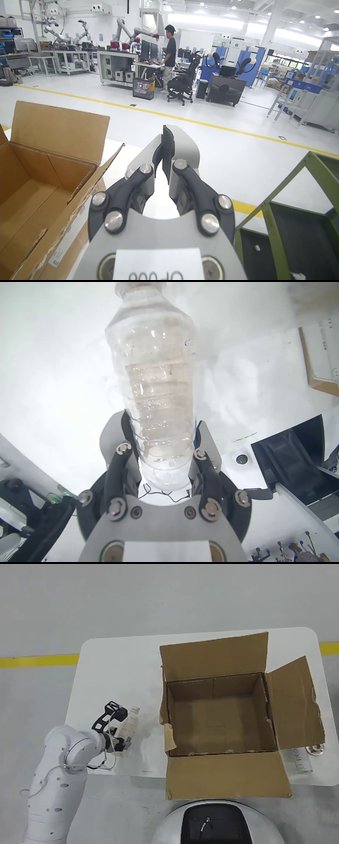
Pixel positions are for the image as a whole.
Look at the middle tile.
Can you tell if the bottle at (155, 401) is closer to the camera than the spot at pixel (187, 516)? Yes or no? No.
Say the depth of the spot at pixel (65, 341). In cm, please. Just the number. 13.6
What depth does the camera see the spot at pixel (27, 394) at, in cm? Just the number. 16.4
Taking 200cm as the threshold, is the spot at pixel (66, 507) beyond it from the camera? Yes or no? No.
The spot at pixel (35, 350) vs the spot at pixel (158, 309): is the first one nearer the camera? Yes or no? No.
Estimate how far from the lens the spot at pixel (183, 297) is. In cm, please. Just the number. 11.8
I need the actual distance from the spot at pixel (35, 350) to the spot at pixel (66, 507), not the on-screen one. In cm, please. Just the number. 146.3
